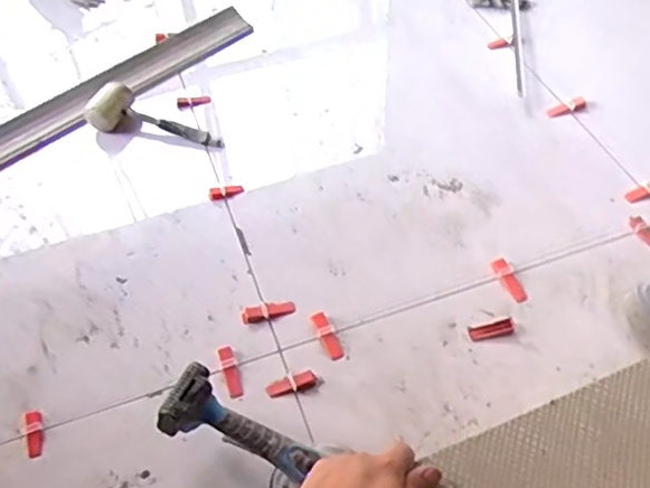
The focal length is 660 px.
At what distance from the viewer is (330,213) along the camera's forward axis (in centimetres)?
125.8

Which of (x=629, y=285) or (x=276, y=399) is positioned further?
(x=629, y=285)

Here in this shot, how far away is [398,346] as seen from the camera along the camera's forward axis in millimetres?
1076

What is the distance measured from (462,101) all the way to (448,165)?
18.4 centimetres

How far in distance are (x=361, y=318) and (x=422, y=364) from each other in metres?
0.13

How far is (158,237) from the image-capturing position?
120.8 cm

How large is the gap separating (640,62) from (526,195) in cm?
83.5

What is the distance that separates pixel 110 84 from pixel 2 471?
2.707ft

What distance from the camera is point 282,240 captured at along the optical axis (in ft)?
4.01

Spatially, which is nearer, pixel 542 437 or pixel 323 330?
pixel 542 437

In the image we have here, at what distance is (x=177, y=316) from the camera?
42.72 inches

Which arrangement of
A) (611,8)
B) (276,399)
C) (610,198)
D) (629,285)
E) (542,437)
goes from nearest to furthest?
(542,437), (276,399), (629,285), (610,198), (611,8)

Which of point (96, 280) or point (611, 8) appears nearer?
point (96, 280)

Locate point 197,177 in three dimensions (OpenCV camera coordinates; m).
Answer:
(-0.287, -0.150, 1.483)

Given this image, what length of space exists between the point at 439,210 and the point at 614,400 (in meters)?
0.68

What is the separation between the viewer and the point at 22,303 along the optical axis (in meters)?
1.23

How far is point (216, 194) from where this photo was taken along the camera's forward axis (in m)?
1.31

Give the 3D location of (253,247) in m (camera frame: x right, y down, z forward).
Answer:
(-0.133, 0.007, 1.224)

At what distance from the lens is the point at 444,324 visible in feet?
3.58

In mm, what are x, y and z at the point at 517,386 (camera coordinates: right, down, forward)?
(300, 222, 1028)

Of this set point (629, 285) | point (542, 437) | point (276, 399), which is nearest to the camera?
point (542, 437)

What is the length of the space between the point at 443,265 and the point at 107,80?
34.32 inches

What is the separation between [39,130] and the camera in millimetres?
1371
